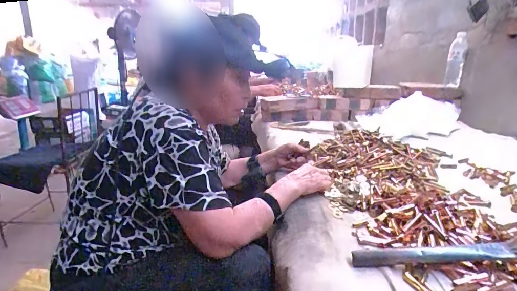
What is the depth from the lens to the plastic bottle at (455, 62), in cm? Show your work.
Edges: (462, 31), (450, 85)
True size parallel to the image plane ≈ 25.5 cm
Apparent size = sqrt((462 - 450)^2 + (85 - 31)^2) = 55 px
Focal length ≈ 310 px
Distance = focal length * true size / apparent size = 310 * 25.5 / 55 = 143.7 cm
